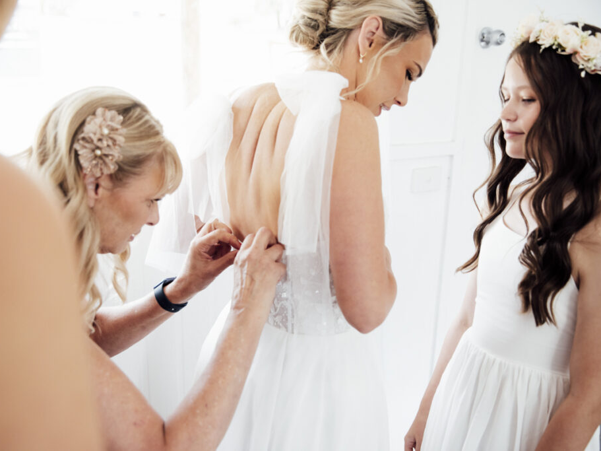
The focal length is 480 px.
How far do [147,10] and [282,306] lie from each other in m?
1.01

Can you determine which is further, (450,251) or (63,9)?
(450,251)

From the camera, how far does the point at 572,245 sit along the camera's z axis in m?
1.03

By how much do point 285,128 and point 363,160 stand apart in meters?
0.17

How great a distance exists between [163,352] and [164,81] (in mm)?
962

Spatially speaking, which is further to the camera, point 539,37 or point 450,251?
point 450,251

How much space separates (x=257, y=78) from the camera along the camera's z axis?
1.34 metres

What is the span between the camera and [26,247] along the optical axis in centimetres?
27

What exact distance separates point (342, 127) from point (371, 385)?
62 cm

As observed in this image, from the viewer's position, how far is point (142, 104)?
797 mm

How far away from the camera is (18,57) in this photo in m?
1.24

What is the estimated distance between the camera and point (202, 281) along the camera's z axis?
3.55 feet

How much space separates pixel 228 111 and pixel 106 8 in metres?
0.64

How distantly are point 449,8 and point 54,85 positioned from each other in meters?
1.46

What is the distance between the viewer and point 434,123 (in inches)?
78.3

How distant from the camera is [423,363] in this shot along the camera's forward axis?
2.32m

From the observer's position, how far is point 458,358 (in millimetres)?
1300

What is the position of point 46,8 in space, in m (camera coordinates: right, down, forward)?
(-0.68, -0.58, 1.26)

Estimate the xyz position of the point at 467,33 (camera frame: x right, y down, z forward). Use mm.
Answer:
(677, -779, 1954)

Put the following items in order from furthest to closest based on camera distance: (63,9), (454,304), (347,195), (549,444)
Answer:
(454,304) > (63,9) > (549,444) > (347,195)

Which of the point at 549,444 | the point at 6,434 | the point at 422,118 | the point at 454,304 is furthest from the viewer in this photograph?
the point at 454,304

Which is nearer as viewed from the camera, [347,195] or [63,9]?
[347,195]

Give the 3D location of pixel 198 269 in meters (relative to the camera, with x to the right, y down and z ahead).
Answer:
(-0.23, 0.10, 1.07)
